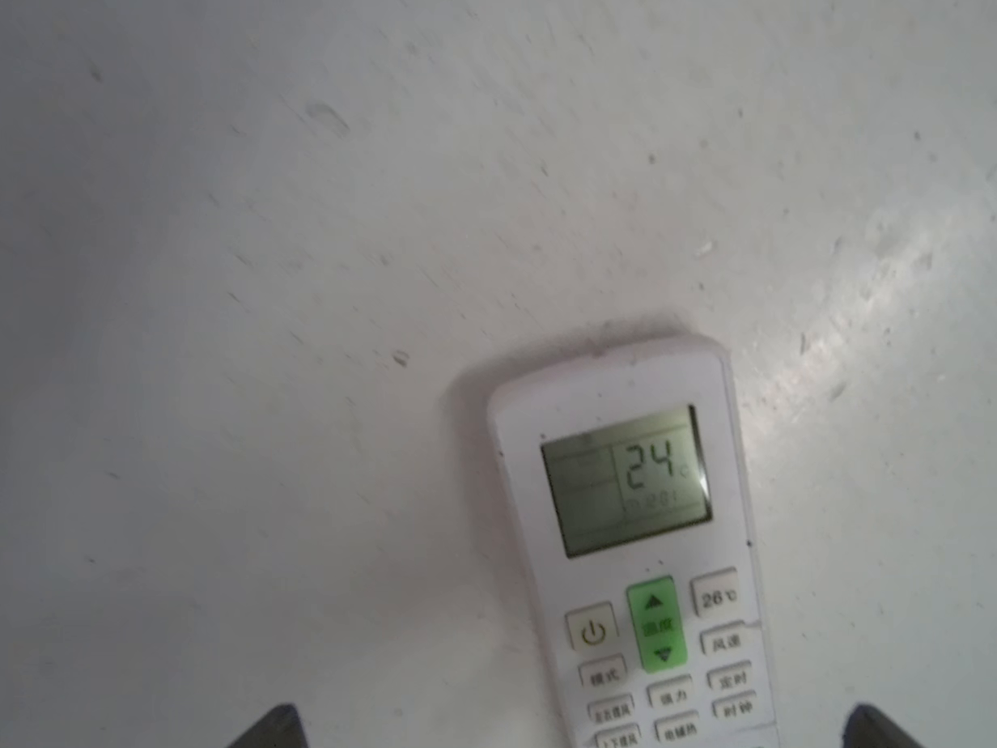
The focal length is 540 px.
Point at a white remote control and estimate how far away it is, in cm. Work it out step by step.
Location: (615, 429)
Endpoints: (539, 628), (757, 577)
Size in pixels = sqrt((757 - 539)^2 + (628 - 577)^2) = 224 px
Physical size ≈ 5.2 cm
Distance = focal length * physical size / size in pixels = 540 * 5.2 / 224 = 12.5 cm
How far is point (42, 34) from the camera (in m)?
0.107
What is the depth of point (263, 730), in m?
0.080
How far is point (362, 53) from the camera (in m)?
0.111
